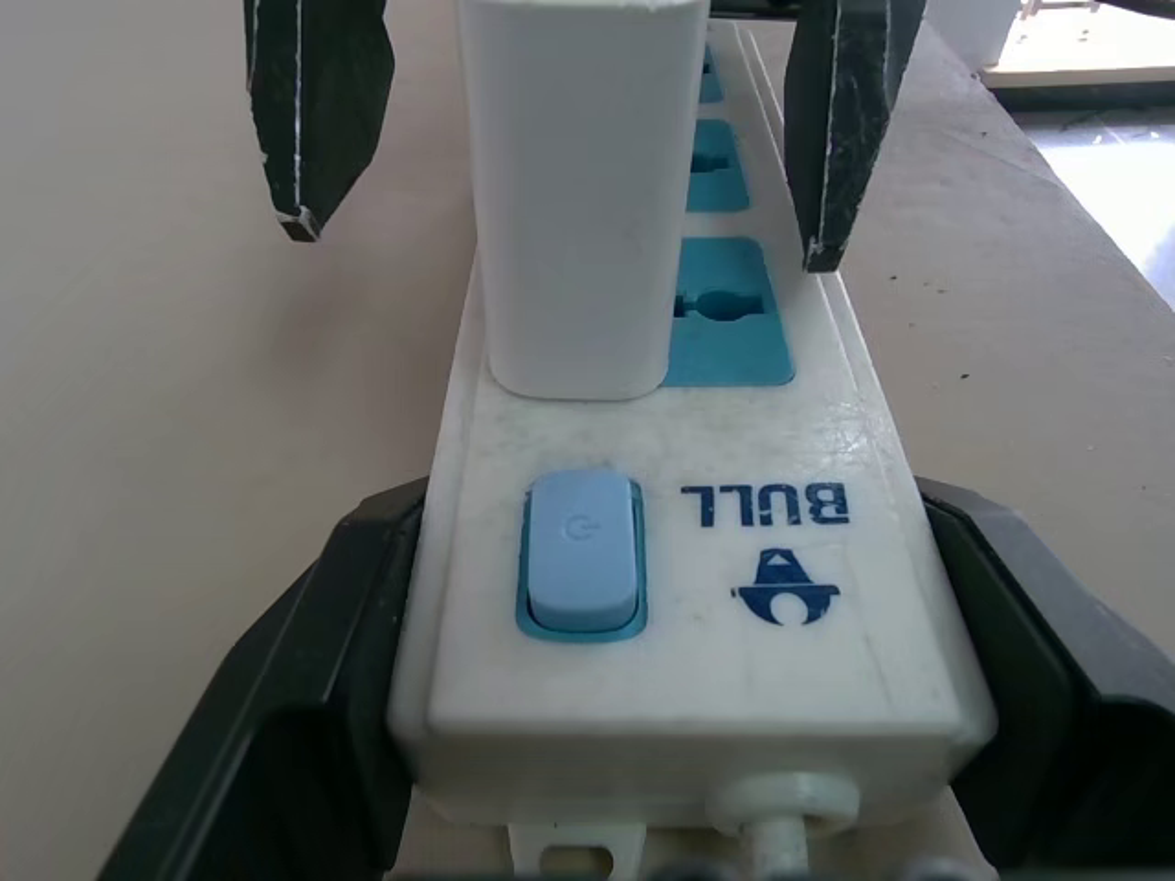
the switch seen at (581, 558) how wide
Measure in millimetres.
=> 11 millimetres
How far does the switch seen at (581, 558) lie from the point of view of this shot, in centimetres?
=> 7.2 centimetres
